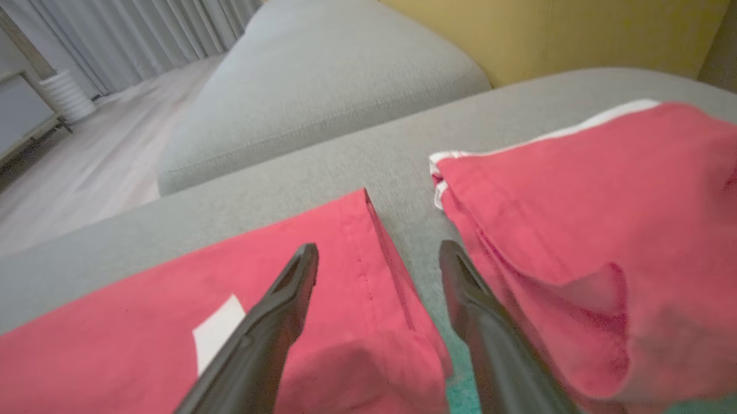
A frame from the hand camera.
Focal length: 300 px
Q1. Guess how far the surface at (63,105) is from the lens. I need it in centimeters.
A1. Roughly 243.2 cm.

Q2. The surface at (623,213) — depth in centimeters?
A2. Roughly 9.7 cm.

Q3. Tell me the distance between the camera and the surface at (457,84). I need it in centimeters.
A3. Roughly 45.8 cm.

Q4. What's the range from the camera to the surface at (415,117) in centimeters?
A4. Roughly 32.2 cm.

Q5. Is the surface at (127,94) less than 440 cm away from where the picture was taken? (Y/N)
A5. Y.

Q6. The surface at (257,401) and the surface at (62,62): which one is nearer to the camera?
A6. The surface at (257,401).

